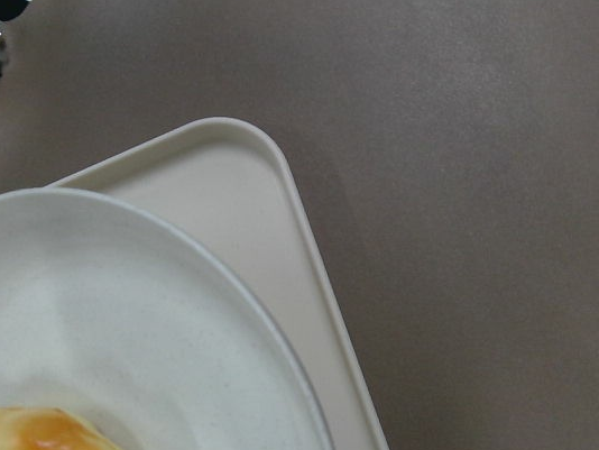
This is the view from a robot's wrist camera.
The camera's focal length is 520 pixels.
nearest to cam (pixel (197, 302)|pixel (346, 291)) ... Pixel (197, 302).
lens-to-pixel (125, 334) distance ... 19 centimeters.
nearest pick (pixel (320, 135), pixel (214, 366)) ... Pixel (214, 366).
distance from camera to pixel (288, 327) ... 22 centimeters.
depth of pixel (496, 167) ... 21 centimeters.
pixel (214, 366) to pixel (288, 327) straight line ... 5 centimeters.
